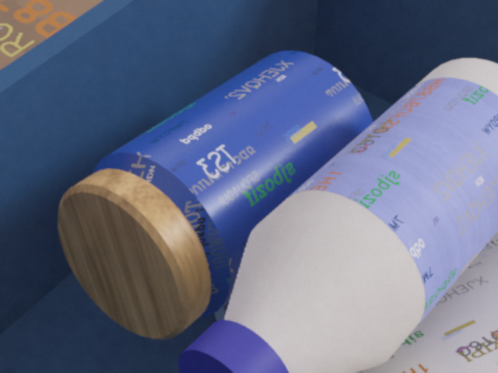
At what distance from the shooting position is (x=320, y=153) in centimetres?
32.9

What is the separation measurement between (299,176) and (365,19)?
151 millimetres

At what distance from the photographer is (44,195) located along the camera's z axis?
0.355 metres

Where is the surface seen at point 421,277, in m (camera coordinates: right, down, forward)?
(0.049, 0.026, 0.255)

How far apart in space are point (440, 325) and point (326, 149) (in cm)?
8.3

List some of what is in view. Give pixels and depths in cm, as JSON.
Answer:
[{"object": "jar", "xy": [203, 190], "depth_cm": 29.4}]

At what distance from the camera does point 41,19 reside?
519mm

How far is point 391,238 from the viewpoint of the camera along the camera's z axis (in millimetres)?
250

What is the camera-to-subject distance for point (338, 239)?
0.245 m

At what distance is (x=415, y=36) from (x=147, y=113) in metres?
0.137

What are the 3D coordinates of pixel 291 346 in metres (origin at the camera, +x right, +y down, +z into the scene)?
(0.011, 0.043, 0.239)

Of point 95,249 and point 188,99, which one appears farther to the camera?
point 188,99

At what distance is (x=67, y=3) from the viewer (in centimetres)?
52.8

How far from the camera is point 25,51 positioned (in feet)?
1.643

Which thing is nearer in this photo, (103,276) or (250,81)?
(103,276)

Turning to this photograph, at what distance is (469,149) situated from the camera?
0.278 meters

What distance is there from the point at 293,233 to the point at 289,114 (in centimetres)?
8.7

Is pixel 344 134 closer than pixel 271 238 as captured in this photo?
No
